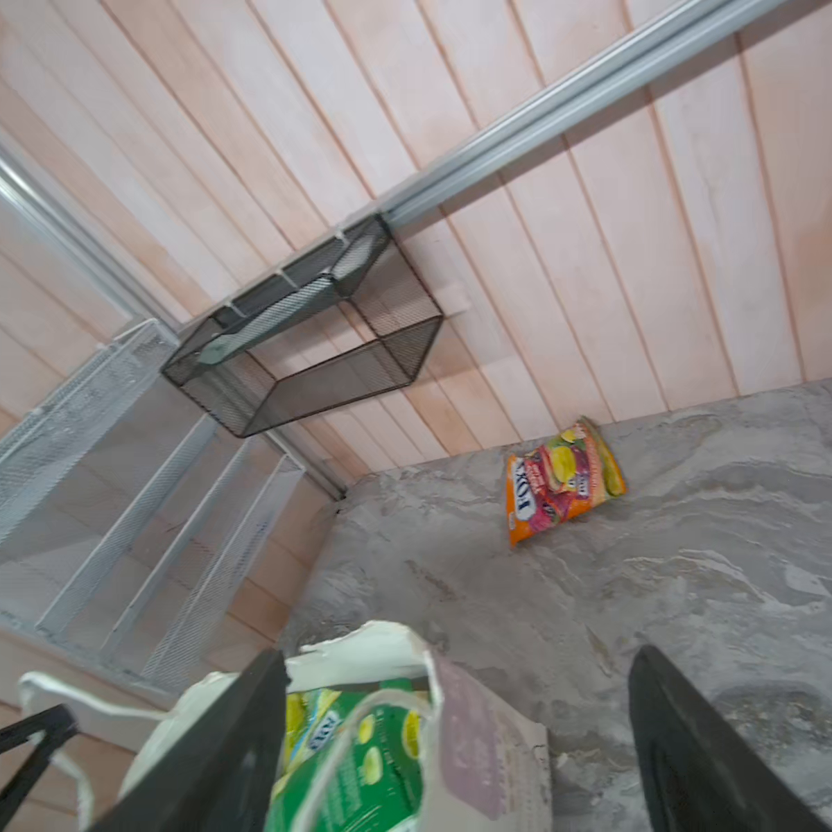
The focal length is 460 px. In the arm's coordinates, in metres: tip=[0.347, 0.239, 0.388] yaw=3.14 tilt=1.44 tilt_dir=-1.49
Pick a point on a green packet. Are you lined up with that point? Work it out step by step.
Green packet: pixel (371, 799)
Spot straight below the gripper: below the image
Gap right in the image ≈ -0.169 m
Gap up in the image ≈ 0.050 m
Image right, in the arm's axes = (cos(yaw), sin(yaw)) = (cos(3.14), sin(3.14)) = (-1.000, 0.002)
Image up, in the arm's axes = (-sin(yaw), cos(yaw)) = (-0.002, -1.000)
Move = gap right × image right + gap up × image up = -0.169 × (-1.000, 0.002) + 0.050 × (-0.002, -1.000) = (0.169, -0.050) m
Goal = tip + move = (0.347, 0.239) + (0.169, -0.050) = (0.516, 0.189) m
Distance to move = √(0.169² + (-0.050)²) = 0.176 m
Lined up (within 0.02 m)? 0.176 ≥ 0.02, so no
